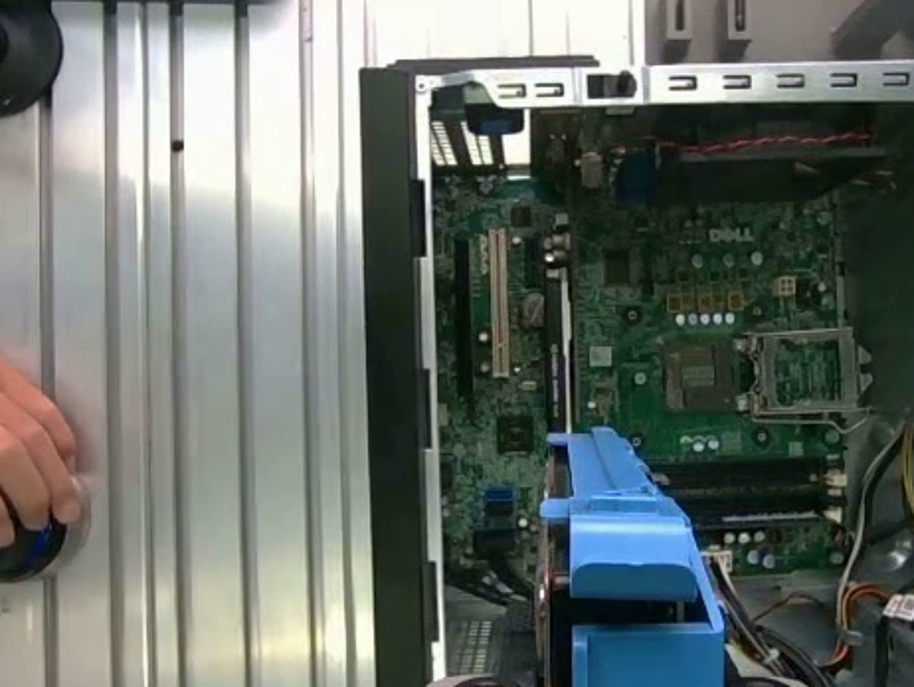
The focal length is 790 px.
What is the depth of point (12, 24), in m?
0.47
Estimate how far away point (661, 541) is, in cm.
12.0
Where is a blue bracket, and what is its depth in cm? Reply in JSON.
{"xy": [649, 684], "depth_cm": 11.2}
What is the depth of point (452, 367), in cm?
46.2
